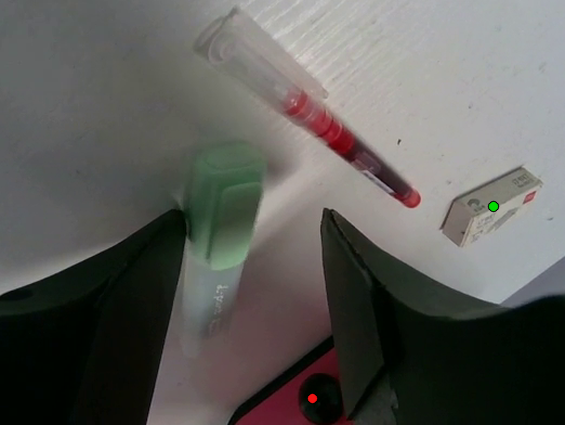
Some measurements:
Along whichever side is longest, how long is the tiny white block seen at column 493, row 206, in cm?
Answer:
6.4
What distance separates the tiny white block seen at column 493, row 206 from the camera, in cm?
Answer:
24.1
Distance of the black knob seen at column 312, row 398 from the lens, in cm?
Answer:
26.6
